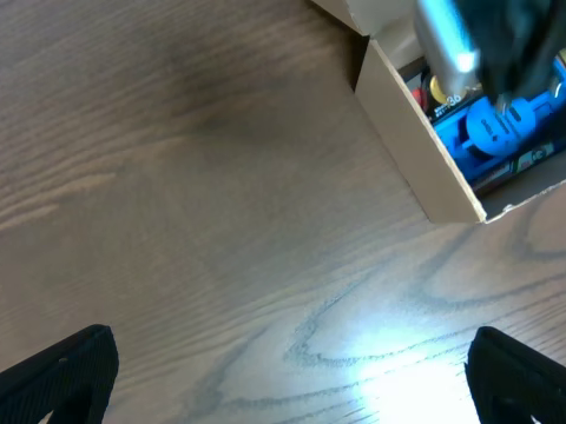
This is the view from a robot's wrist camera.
Q: So how far away from us is pixel 76,287 in this picture?
A: 34 centimetres
B: 7 centimetres
C: 3 centimetres
D: 16 centimetres
A: A
Q: Work out how far pixel 104,144 is from the camera's viewpoint.
A: 35 centimetres
B: 23 centimetres
A: A
Q: Report the point-to-point distance between pixel 104,144 and pixel 127,350.
A: 13 centimetres
B: 6 centimetres
C: 19 centimetres
D: 9 centimetres
A: C
Q: What distance is pixel 117,140 from the camera at?
A: 35 centimetres
B: 22 centimetres
C: 9 centimetres
D: 14 centimetres
A: A
